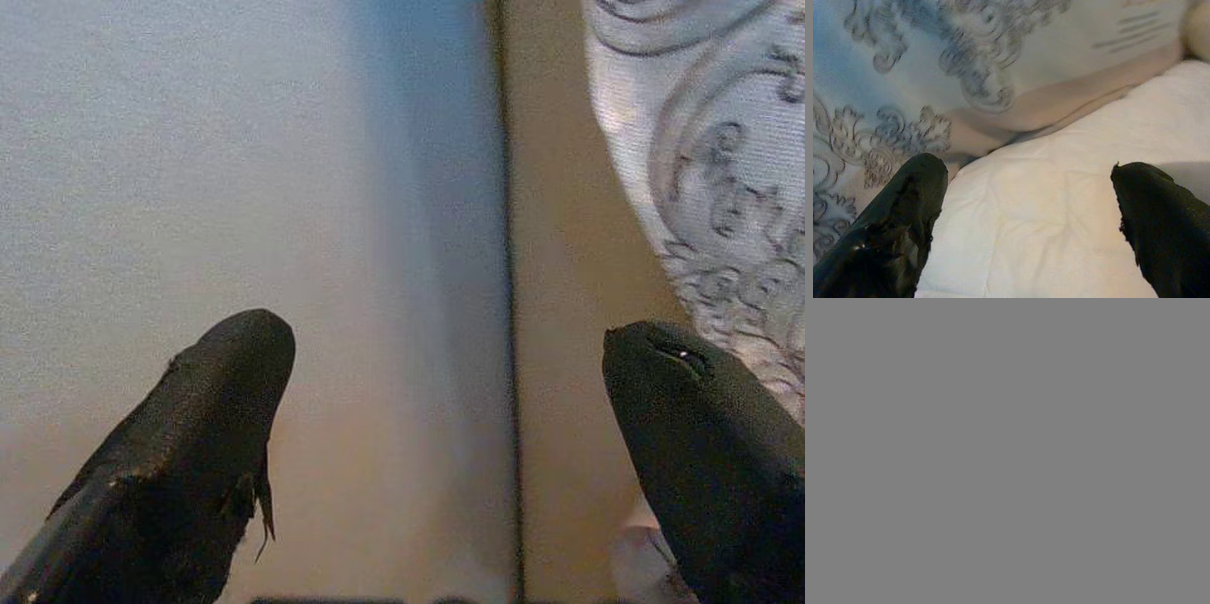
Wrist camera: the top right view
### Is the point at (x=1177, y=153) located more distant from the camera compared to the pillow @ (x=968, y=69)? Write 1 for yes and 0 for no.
1

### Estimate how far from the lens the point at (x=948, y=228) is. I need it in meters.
0.317 m.

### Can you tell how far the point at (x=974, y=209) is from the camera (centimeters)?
33.9 cm.

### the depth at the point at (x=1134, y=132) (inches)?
20.8 in.

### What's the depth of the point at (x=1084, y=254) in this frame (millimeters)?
313 mm.

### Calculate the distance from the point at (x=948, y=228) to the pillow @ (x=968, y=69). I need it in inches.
8.1 in.

